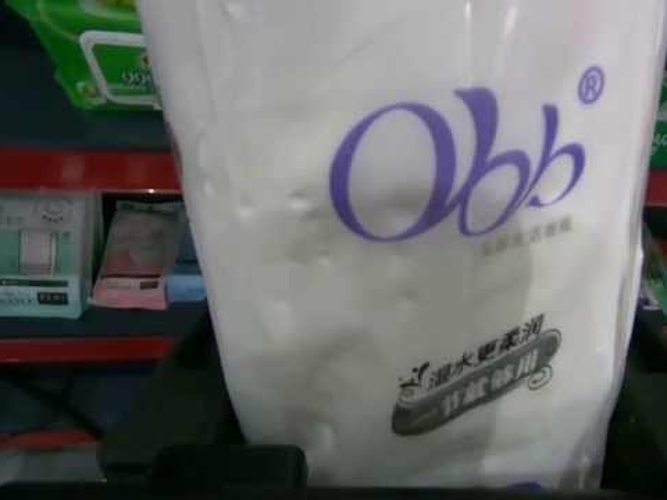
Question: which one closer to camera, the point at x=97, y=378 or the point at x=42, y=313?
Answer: The point at x=42, y=313.

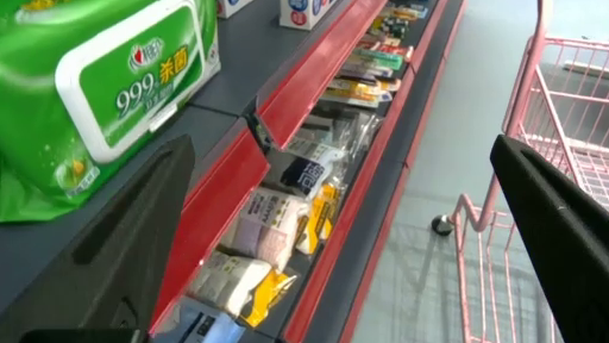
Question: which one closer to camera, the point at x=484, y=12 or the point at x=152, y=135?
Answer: The point at x=152, y=135.

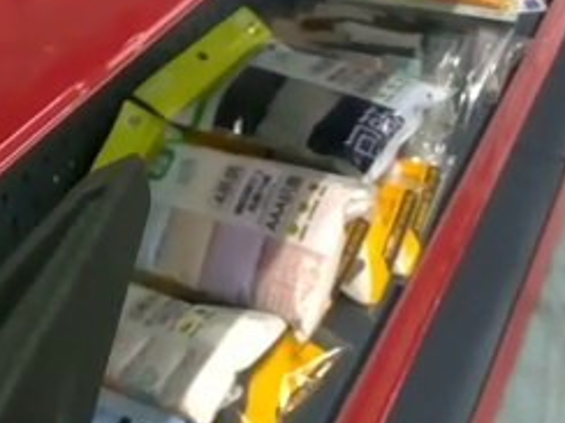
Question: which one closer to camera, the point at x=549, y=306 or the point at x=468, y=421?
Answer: The point at x=468, y=421.

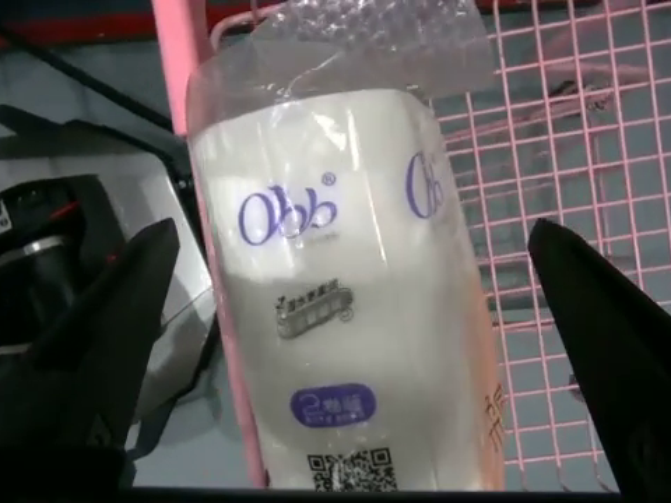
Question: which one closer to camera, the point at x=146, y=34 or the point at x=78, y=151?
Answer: The point at x=78, y=151.

